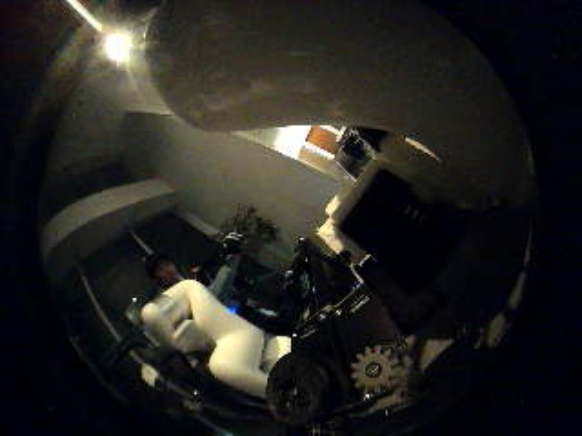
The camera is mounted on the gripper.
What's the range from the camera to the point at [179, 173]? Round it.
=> 208 centimeters.
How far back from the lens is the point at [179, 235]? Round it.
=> 209 centimeters.
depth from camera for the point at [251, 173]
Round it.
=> 182 centimeters.
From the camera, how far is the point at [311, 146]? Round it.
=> 459 centimeters.
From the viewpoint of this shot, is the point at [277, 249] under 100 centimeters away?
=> No.
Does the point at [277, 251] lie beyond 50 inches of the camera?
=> Yes.
